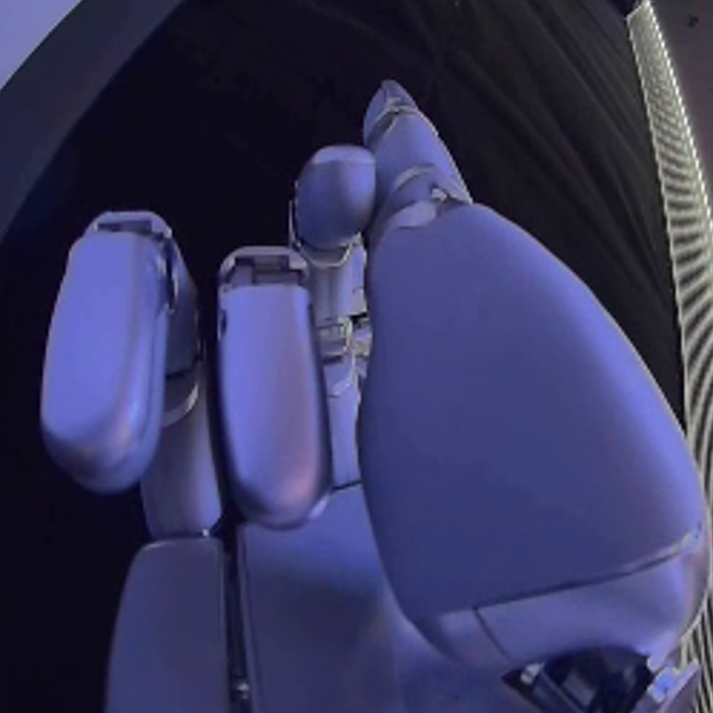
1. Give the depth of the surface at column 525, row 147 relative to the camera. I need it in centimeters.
90.4 cm.
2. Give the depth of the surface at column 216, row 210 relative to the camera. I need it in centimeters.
53.9 cm.
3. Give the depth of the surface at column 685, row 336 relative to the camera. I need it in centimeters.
113.1 cm.
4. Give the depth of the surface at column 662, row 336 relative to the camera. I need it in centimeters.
110.9 cm.
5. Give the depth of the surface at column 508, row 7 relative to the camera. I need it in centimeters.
103.6 cm.
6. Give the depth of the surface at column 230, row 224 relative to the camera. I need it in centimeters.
54.5 cm.
